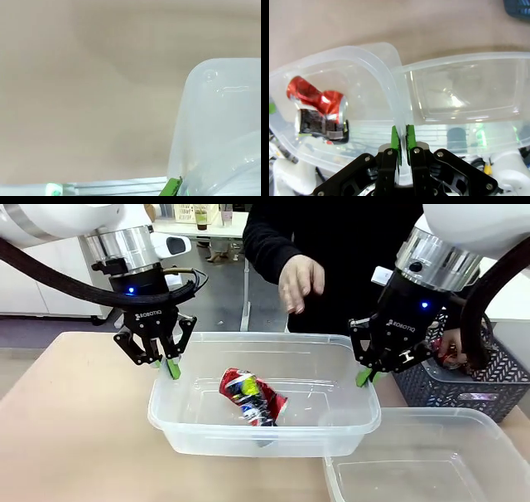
> The spot at pixel (122, 55) and the spot at pixel (216, 20): distance in millimetres?
Taking depth into account, the spot at pixel (122, 55) and the spot at pixel (216, 20) are 111mm apart.
> Next: the spot at pixel (132, 7) or the spot at pixel (168, 114), which is closer to the camera?
When the spot at pixel (132, 7) and the spot at pixel (168, 114) are compared by distance to the camera, the closer is the spot at pixel (132, 7).
> What depth does the camera see the spot at pixel (130, 49) at in millimetres?
The spot at pixel (130, 49) appears at a camera distance of 298mm.
> Give me the depth of the spot at pixel (63, 28). Use millimetres.
In camera coordinates, the spot at pixel (63, 28) has a depth of 281mm.
